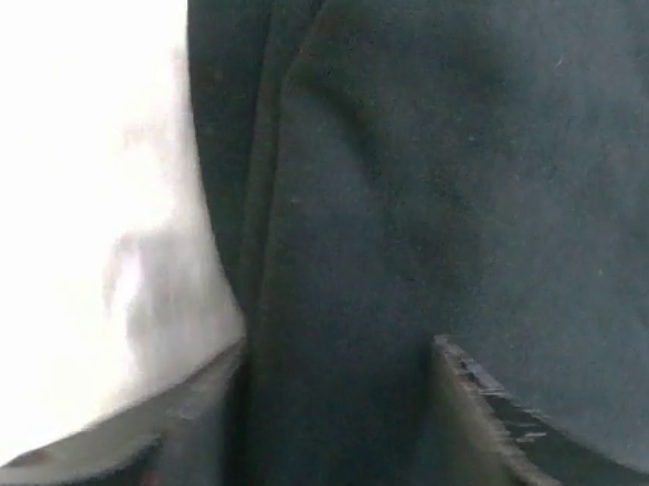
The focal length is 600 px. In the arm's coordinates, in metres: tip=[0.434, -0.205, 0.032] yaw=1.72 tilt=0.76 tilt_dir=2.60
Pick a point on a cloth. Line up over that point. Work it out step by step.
Cloth: at (555, 142)
Where the gripper would land: (344, 353)
Error right in the image ≈ 0.070 m
Error up in the image ≈ 0.049 m
Image right, in the arm's axes = (cos(yaw), sin(yaw)) = (cos(1.72), sin(1.72)) = (-0.149, 0.989)
Image up, in the arm's axes = (-sin(yaw), cos(yaw)) = (-0.989, -0.149)
Move = error right × image right + error up × image up = 0.070 × (-0.149, 0.989) + 0.049 × (-0.989, -0.149) = (-0.059, 0.062) m
New position = tip + move = (0.434, -0.205) + (-0.059, 0.062) = (0.375, -0.143) m
Distance to move = √((-0.059)² + 0.062²) = 0.086 m
Already lined up (within 0.02 m)? 0.086 ≥ 0.02, so no
